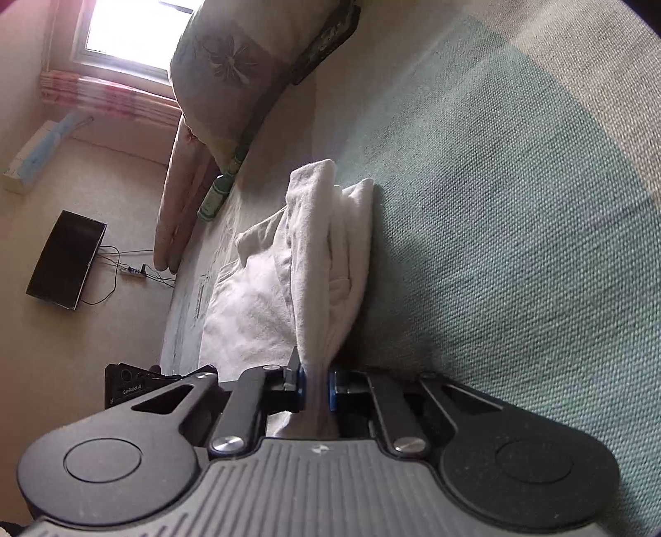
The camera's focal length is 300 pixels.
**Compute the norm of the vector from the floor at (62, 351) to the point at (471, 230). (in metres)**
Best guess: 2.33 m.

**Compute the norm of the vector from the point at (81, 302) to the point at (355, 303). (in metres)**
Best guess: 2.32 m.

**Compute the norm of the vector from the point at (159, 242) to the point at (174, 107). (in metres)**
Best guess: 1.60 m.

